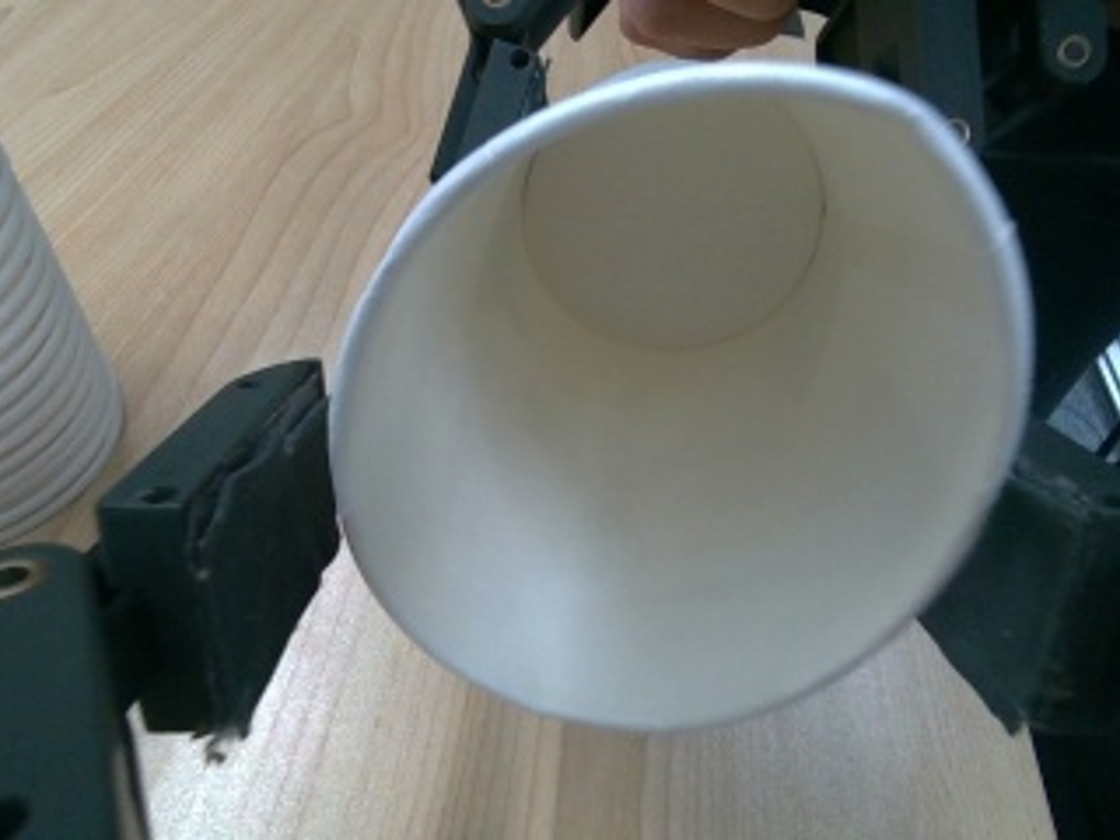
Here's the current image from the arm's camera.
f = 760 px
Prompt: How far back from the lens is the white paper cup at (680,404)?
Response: 120 mm.

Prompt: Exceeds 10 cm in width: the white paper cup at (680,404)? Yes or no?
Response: No.

